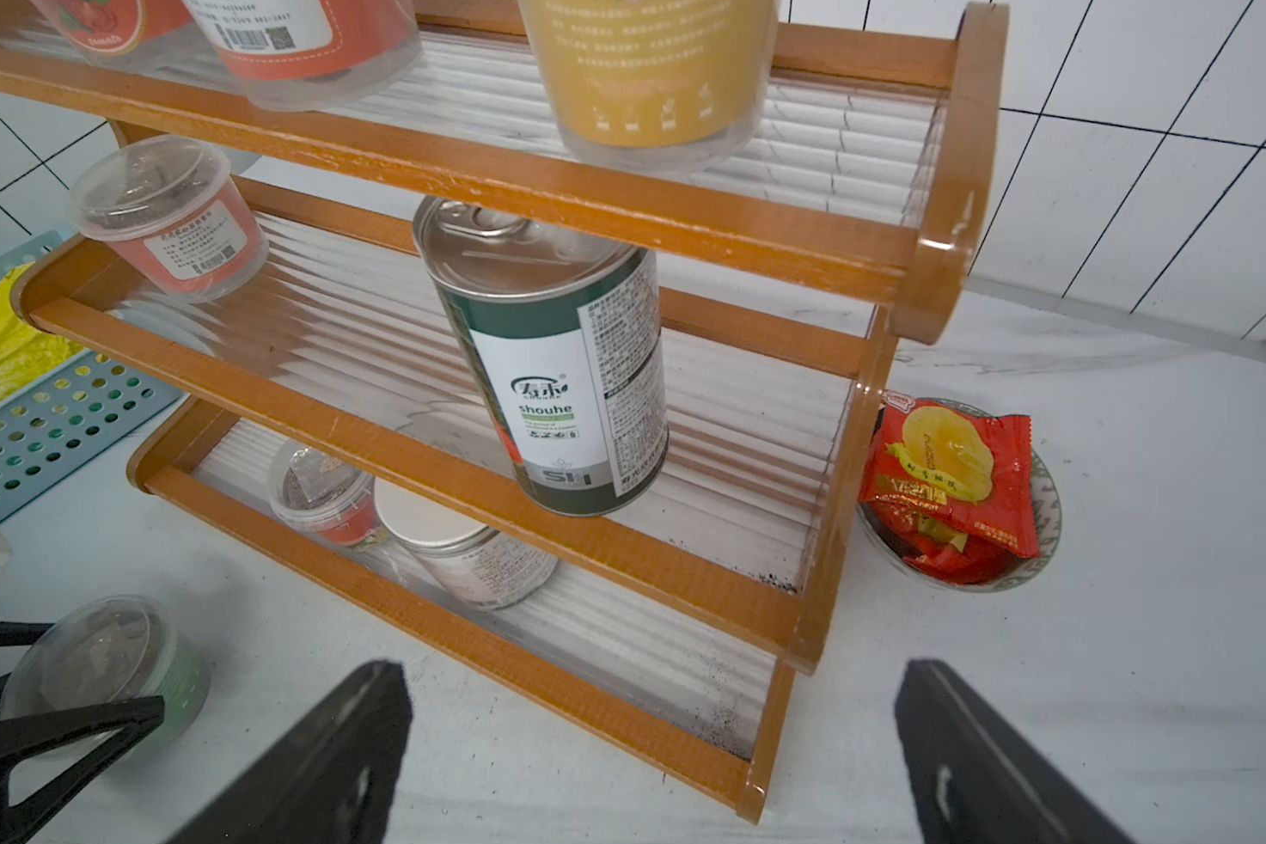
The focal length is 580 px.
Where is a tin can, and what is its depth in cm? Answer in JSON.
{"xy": [546, 291], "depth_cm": 16.5}
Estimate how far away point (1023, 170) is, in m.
0.449
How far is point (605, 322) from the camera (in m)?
0.177
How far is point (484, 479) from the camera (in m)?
0.265
